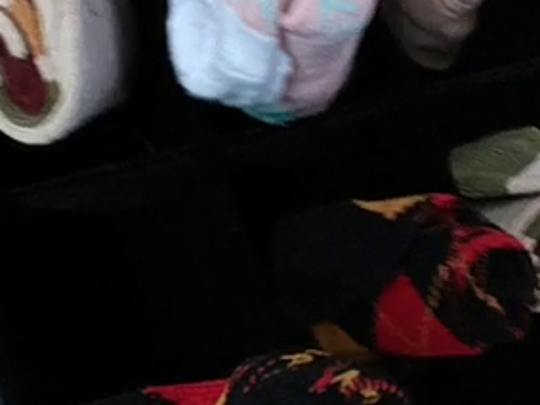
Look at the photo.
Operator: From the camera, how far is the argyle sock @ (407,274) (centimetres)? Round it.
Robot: approximately 18 cm
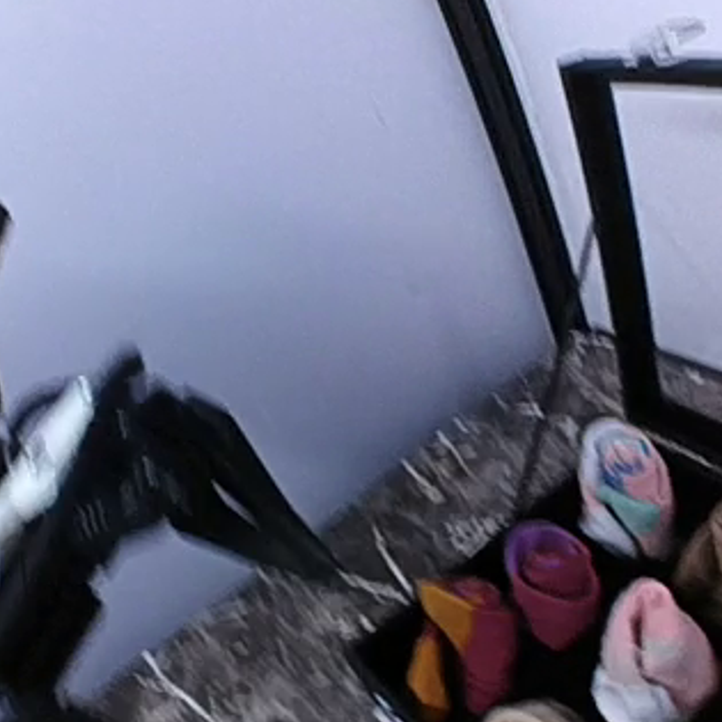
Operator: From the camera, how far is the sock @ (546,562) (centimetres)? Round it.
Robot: approximately 43 cm
